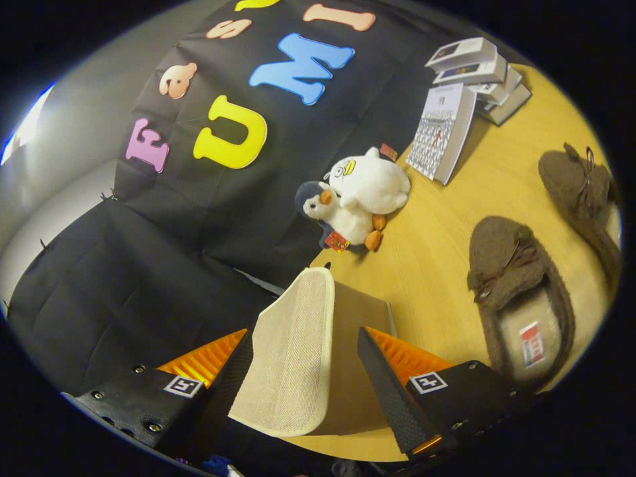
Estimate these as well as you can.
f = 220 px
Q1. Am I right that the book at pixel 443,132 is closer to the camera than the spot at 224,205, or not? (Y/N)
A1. Y

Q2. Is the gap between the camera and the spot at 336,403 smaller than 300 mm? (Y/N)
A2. Y

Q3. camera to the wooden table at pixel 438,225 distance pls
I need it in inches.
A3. 13.4 in

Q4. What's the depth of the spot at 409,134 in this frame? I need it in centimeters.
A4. 66.1 cm

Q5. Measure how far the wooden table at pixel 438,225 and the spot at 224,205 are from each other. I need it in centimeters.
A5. 90.0 cm

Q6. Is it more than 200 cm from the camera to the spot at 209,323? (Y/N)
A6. N

